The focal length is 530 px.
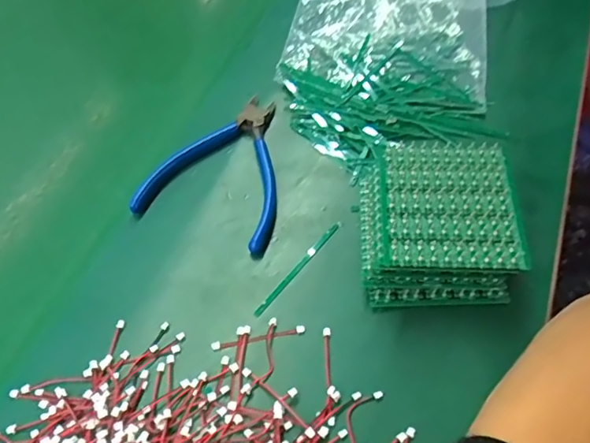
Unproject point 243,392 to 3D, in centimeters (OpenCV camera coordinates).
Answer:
(-3.0, 10.0, 30.9)

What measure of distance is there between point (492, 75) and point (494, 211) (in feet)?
0.616

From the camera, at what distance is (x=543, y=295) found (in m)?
0.347

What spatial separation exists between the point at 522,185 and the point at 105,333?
31.1 cm

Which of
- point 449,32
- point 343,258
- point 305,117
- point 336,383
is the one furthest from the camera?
point 449,32

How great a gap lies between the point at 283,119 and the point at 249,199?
0.090 metres

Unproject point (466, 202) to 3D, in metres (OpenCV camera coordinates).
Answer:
(0.105, -0.012, 0.325)

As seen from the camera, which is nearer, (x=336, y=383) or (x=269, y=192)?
(x=336, y=383)

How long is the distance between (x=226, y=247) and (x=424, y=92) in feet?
0.705

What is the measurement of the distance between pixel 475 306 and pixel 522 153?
143 millimetres

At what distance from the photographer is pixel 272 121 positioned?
0.446 metres

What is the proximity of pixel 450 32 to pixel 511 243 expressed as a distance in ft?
0.825

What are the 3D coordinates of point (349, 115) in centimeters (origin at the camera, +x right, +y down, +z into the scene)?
(4.5, -8.7, 43.5)

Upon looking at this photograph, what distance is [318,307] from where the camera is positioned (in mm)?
343

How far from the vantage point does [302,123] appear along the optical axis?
17.17 inches

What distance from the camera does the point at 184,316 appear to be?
34.0cm

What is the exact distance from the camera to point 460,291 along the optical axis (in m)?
0.338

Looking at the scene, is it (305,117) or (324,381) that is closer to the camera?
(324,381)

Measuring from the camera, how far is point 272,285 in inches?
13.91

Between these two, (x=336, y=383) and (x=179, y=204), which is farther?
(x=179, y=204)

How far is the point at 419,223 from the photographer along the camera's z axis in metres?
0.318

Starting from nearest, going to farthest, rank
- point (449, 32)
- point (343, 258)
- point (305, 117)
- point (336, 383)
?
point (336, 383), point (343, 258), point (305, 117), point (449, 32)

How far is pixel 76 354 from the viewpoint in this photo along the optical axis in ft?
1.081
